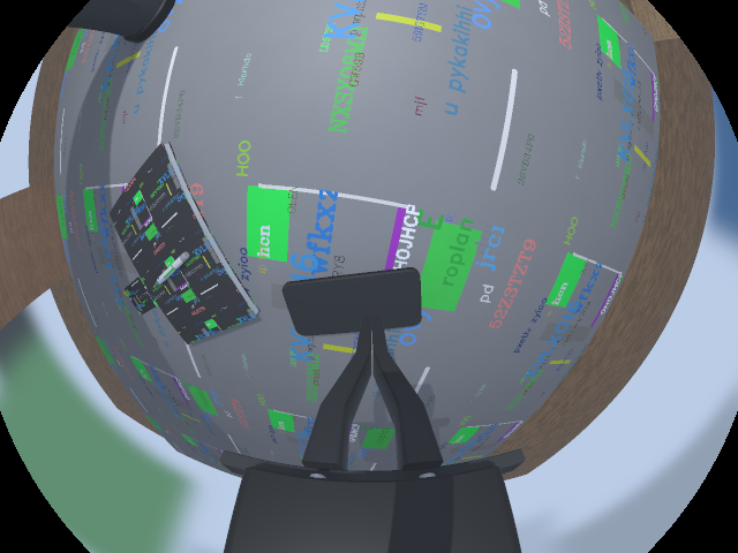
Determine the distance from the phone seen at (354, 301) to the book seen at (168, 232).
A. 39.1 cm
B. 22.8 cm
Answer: B
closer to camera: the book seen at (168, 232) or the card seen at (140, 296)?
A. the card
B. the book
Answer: B
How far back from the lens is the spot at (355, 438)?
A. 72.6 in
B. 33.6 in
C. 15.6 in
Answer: C
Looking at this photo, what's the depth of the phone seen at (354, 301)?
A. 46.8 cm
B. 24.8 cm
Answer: B
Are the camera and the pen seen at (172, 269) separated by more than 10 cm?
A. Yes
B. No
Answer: A
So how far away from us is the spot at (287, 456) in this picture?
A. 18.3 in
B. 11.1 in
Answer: A
